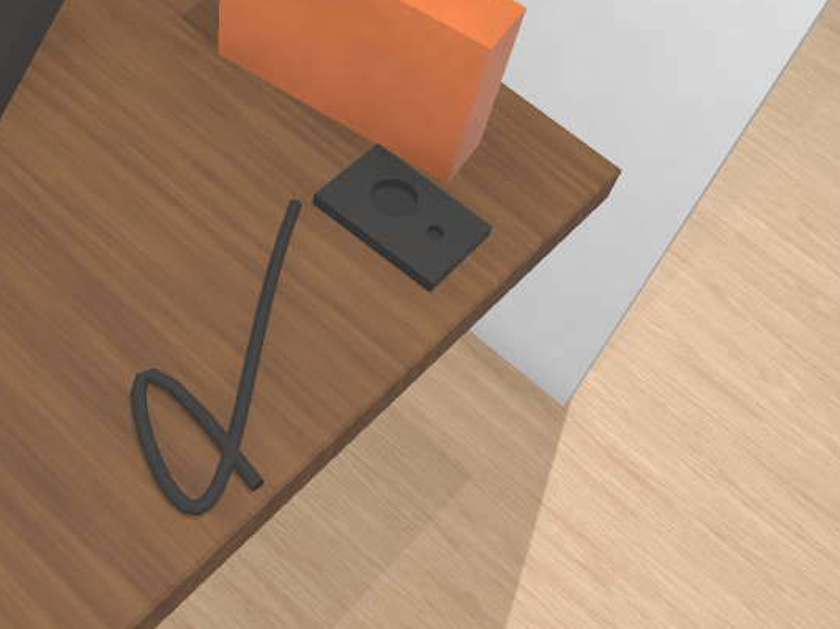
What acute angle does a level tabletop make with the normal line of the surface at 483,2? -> around 90°
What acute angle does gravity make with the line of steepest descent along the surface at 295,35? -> around 0°
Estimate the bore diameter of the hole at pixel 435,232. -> around 9 mm
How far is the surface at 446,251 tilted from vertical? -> around 90°
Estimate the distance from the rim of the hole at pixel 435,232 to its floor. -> around 5 mm
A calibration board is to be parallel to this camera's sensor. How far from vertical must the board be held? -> around 55°
